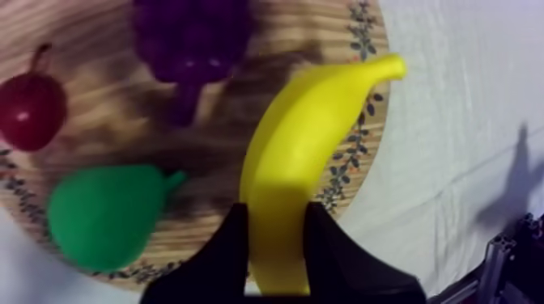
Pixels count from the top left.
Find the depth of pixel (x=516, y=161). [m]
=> 0.30
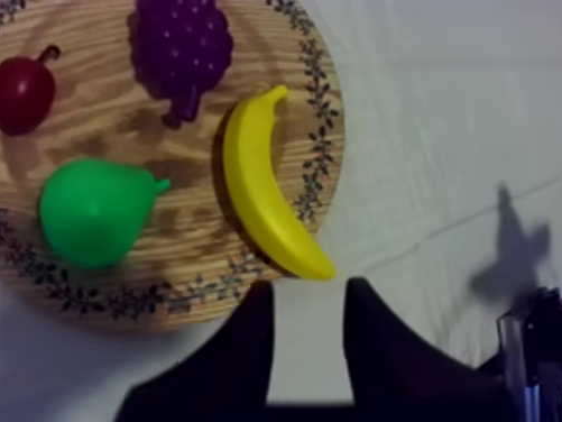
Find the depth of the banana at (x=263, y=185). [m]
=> 0.31
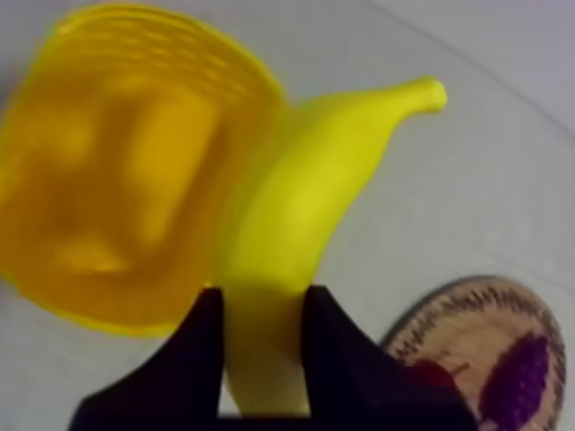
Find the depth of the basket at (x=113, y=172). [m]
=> 0.38
